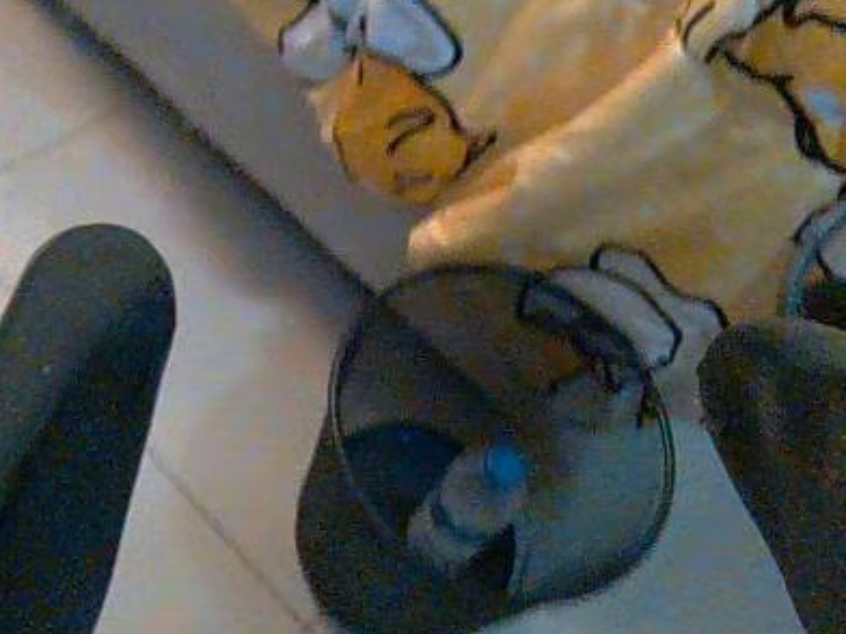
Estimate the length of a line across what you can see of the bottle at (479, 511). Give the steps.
Real span ≈ 5.7 cm
Opposite edges: (440, 482), (502, 529)
Span in the image = √((502 − 440)² + (529 − 482)²) = 78 px
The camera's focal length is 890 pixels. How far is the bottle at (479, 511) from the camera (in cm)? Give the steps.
Depth = focal length × real span ÷ span in the image = 890 × 5.7 ÷ 78 = 65.0 cm
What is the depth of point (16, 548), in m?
0.065
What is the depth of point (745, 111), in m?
0.496
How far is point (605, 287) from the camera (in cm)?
62.3
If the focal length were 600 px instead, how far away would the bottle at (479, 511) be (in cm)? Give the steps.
Depth = focal length × real span ÷ span in the image = 600 × 5.7 ÷ 78 = 43.8 cm
